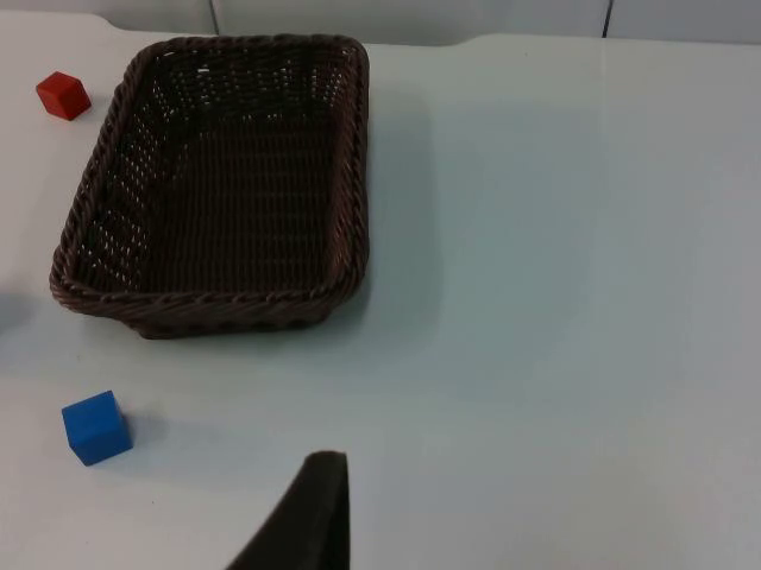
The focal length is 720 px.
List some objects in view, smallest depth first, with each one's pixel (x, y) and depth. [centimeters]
1. blue cube: [96, 430]; 41.7 cm
2. dark brown wicker basket: [221, 188]; 57.9 cm
3. red cube: [63, 95]; 63.8 cm

